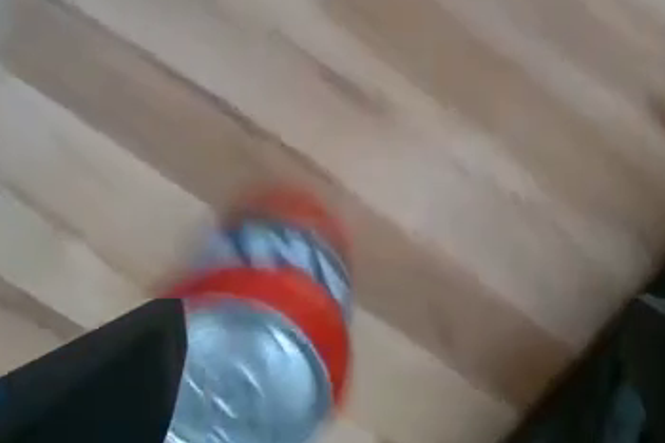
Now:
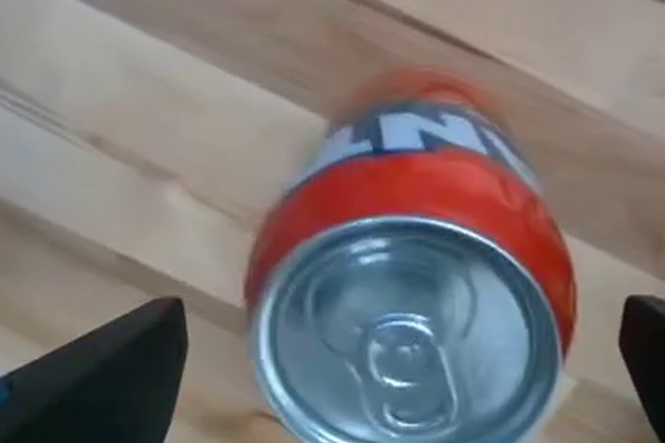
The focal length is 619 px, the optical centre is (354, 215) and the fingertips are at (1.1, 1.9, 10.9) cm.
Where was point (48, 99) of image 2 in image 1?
out of view
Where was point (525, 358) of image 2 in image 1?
[309, 400]
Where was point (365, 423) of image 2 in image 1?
[203, 433]
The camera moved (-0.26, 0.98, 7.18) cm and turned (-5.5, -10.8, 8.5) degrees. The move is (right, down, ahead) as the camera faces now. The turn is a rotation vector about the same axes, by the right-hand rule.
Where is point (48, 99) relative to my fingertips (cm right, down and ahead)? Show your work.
Same point in image 1: out of view, so can't triangulate
Depth ≈ 23.0 cm
Right of the camera = (x − centre x) × depth ÷ focal length = (48 − 354) × 23.0 ÷ 619 = -11.4 cm
Down from the camera = (y − centre y) × depth ÷ focal length = (99 − 215) × 23.0 ÷ 619 = -4.3 cm
From the fingertips = (right, down, depth) − fingertips = (-11.4, -4.3, 23.0) − (1.1, 1.9, 10.9) = (-12.5, -6.2, 12.1) cm
Would the fingertips close on that exact spot? no
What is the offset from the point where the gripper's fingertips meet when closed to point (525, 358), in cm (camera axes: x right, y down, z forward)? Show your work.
Same point in image 1: (309, 400)
Lens distortion: small
Corrected for the turn = (309, 400) rotated by (5.5, 10.8, -8.5) degrees = (449, 334)
Disparity in x = 449 − 525 = -76 px
Pixels from centre = 449 − 354 = 95 px
Depth = (focal length × move right − pixels from centre × move ahead) ÷ disparity = (619 × (-0.26) − 95 × 7.18) ÷ (-76) = (-160.94 − 682.1) ÷ (-76) = -843.04 ÷ (-76) = 11.1 cm
Right of the camera = (x − centre x) × depth ÷ focal length = (525 − 354) × 11.1 ÷ 619 = 3.1 cm
Down from the camera = (y − centre y) × depth ÷ focal length = (358 − 215) × 11.1 ÷ 619 = 2.6 cm
From the fingertips = (right, down, depth) − fingertips = (3.1, 2.6, 11.1) − (1.1, 1.9, 10.9) = (2.0, 0.7, 0.2) cm
Would the fingertips close on that exact spot? maybe
